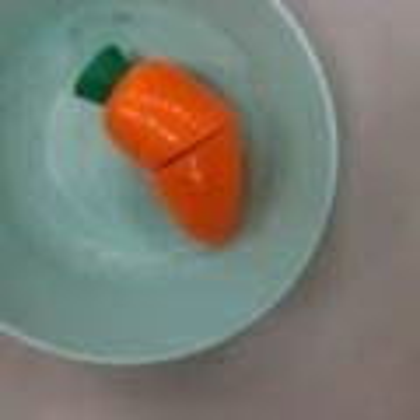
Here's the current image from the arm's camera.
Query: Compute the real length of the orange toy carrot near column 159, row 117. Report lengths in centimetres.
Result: ~7.1 centimetres
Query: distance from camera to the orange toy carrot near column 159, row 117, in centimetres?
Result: ~16.6 centimetres
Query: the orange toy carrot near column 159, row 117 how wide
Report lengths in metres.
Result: ~0.033 metres
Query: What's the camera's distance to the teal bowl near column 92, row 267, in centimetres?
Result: ~20.2 centimetres
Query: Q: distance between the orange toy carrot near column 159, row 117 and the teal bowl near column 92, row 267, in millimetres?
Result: ~69 millimetres
